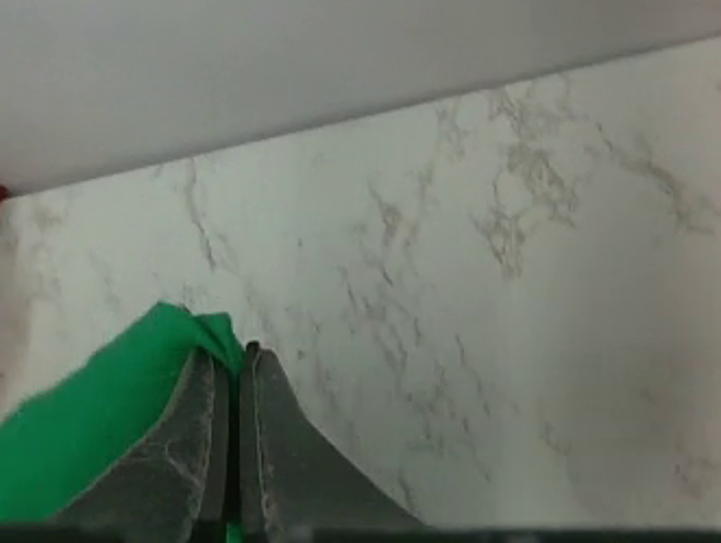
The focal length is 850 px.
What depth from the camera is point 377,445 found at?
0.559m

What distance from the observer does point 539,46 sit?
1.827 ft

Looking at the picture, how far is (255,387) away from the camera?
0.395 ft

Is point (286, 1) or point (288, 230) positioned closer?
point (286, 1)

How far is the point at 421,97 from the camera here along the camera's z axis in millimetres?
615

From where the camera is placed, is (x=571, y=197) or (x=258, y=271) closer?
(x=571, y=197)

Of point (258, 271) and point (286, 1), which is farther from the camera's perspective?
point (258, 271)

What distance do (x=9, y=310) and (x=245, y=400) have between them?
682 millimetres

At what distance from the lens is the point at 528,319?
21.41 inches

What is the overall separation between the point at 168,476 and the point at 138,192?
2.120 ft

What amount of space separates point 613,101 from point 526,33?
7.3 centimetres

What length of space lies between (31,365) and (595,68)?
1.632ft

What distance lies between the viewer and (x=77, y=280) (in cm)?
70.6

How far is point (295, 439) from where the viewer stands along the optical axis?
3.96 inches

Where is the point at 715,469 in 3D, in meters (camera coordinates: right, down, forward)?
(0.187, 0.105, 0.481)

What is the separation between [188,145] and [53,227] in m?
0.159

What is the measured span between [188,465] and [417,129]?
1.768ft

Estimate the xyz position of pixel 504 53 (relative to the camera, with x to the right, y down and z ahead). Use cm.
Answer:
(9.1, -14.1, 56.2)

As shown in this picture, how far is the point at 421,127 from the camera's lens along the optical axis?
2.008ft

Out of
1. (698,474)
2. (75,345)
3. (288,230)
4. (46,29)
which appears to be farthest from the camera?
(75,345)

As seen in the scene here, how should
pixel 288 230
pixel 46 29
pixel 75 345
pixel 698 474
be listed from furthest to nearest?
pixel 75 345, pixel 288 230, pixel 46 29, pixel 698 474

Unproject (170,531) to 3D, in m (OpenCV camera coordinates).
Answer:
(-0.016, 0.022, 0.073)

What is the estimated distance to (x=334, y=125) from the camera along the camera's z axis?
64.4 centimetres
